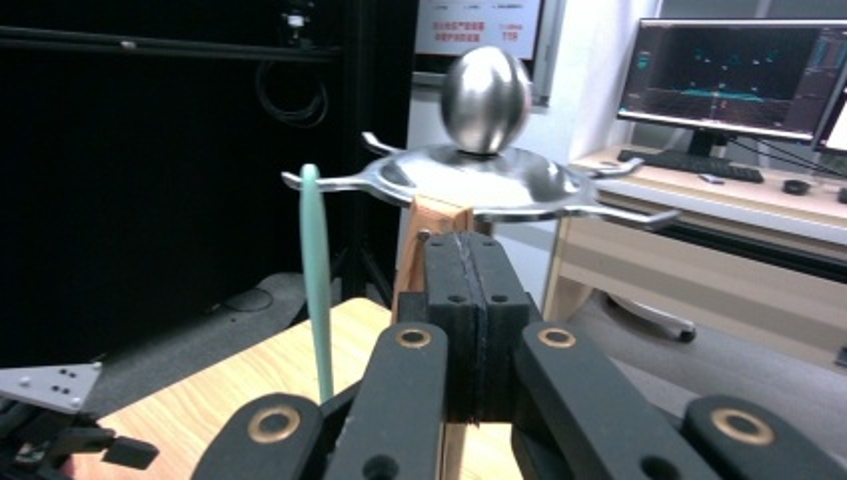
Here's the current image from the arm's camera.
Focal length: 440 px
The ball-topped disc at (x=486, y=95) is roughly 2.9 centimetres across.
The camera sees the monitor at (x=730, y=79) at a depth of 143.2 centimetres.
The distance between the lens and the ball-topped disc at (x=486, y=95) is 14.0 centimetres.
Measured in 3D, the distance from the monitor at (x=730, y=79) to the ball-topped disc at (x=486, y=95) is 170.6 centimetres.
